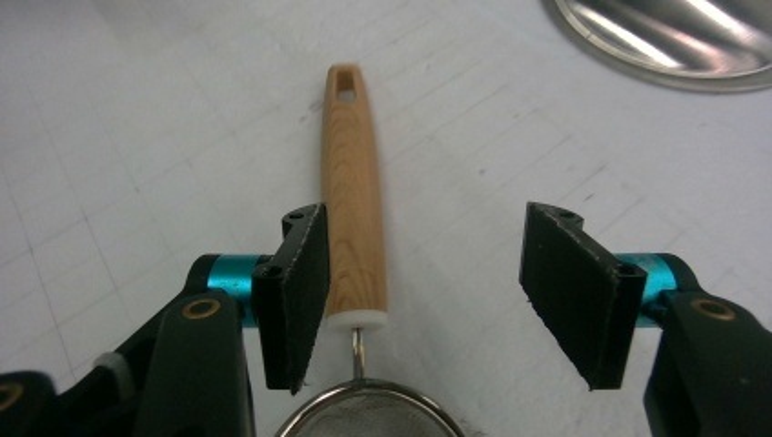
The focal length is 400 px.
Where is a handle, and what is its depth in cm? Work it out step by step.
Position in the image: (350, 155)
Opposite edges: (323, 197), (379, 194)
Span in pixels = √((379 − 323)² + (197 − 194)²) = 56 px
Real span ≈ 2.2 cm
Distance = focal length × real span ÷ span in pixels = 400 × 2.2 ÷ 56 = 15.7 cm
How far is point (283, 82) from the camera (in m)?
0.201
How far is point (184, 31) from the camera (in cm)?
22.1
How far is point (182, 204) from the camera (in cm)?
17.4
